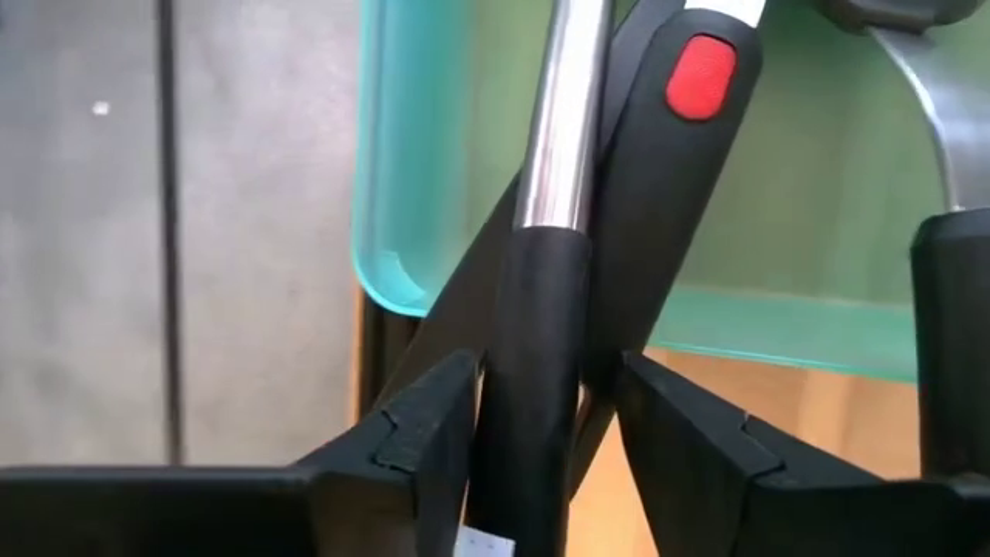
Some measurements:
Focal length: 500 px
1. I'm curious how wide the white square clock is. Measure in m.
No white square clock in view, so I can't say.
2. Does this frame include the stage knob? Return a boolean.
false
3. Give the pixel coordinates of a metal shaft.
(563, 132)
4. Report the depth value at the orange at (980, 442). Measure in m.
I can't answer that: there isn't an orange in the photo.
